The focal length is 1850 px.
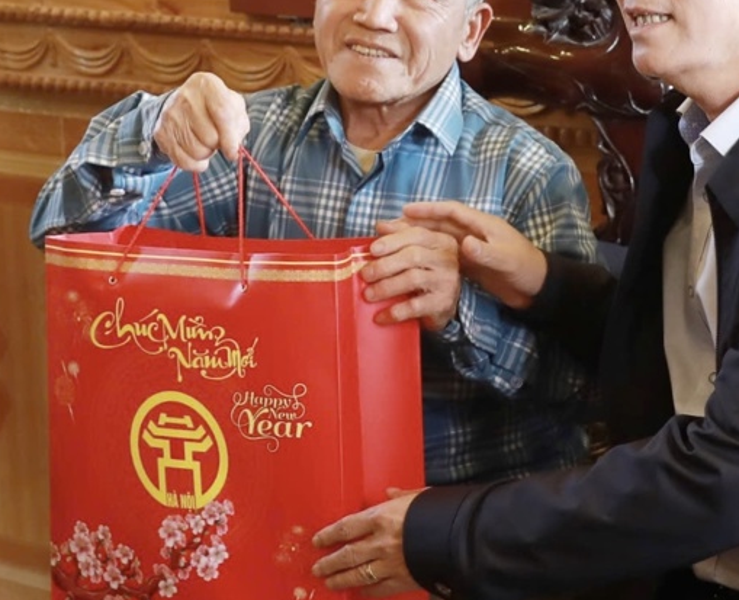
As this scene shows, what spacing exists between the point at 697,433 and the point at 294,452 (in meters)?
0.39

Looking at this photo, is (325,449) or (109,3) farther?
(109,3)

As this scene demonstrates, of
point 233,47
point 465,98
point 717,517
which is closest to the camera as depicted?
point 717,517

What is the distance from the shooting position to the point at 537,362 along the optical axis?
6.84 ft

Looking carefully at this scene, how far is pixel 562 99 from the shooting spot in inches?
94.8

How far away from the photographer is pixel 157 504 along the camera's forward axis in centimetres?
187

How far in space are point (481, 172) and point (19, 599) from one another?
5.62 ft

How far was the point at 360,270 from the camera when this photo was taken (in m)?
1.80

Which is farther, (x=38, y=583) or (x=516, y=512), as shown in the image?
(x=38, y=583)

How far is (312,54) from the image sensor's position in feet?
9.36

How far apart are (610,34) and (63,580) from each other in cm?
97

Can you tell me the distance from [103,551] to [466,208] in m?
0.51

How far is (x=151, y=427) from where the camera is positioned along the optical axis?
6.12ft

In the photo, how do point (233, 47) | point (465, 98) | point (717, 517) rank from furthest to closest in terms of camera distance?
1. point (233, 47)
2. point (465, 98)
3. point (717, 517)

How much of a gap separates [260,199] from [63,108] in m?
1.10

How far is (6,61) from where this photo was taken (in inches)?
128

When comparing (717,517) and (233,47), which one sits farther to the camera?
(233,47)

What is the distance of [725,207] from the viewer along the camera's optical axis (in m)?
1.74

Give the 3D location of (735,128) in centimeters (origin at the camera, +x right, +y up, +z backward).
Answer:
(36, 17, -178)

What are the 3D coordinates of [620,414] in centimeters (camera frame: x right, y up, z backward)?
(27, -12, -196)

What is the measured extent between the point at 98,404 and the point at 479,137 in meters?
0.56

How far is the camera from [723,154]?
5.83 ft

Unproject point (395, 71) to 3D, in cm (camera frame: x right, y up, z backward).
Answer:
(3, 26, -210)
